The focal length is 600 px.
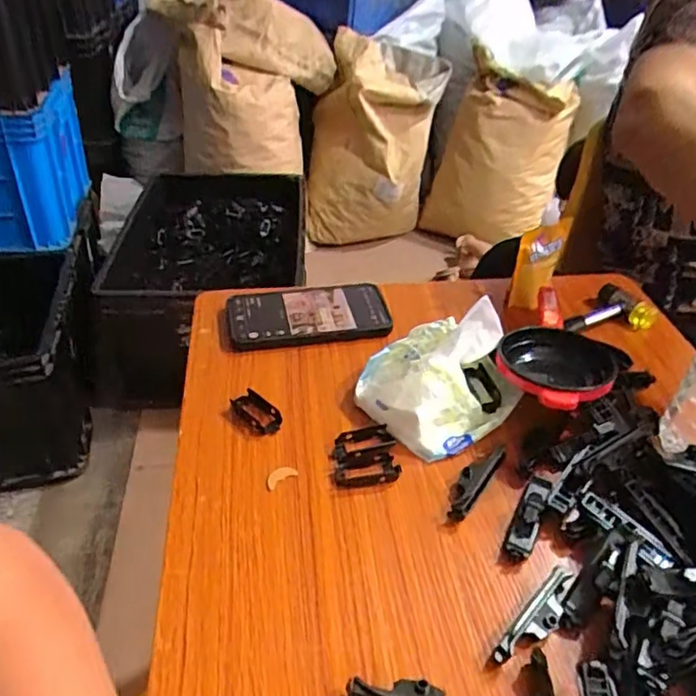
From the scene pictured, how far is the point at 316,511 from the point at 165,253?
121.3 centimetres

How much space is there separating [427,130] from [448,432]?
1.462 metres

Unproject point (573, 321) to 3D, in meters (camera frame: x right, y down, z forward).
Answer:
(0.224, -0.026, 0.598)

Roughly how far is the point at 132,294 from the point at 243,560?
37.60 inches

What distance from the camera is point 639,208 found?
2.598ft

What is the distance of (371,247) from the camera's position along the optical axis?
2.066 m

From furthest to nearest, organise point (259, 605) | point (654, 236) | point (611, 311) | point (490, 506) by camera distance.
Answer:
1. point (654, 236)
2. point (611, 311)
3. point (490, 506)
4. point (259, 605)

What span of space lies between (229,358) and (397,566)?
0.850ft

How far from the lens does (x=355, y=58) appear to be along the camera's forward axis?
5.196 feet

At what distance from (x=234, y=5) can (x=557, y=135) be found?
961mm

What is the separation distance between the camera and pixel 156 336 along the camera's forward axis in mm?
1356

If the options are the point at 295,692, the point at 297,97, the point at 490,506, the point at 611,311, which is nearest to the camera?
the point at 295,692

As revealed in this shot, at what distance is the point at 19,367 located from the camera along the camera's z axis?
110.5 centimetres

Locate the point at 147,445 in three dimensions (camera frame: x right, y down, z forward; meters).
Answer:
(-0.428, 0.208, 1.281)

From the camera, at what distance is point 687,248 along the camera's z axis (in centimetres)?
75.4

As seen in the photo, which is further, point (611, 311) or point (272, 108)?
point (272, 108)

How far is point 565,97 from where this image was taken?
5.540 ft

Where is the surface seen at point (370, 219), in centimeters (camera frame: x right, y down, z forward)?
(7.3, -41.9, 195.7)

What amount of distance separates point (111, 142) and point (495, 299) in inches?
77.49

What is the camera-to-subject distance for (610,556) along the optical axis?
0.386 m

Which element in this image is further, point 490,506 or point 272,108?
point 272,108

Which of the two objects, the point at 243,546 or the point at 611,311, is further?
the point at 611,311

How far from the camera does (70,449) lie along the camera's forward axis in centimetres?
145.0
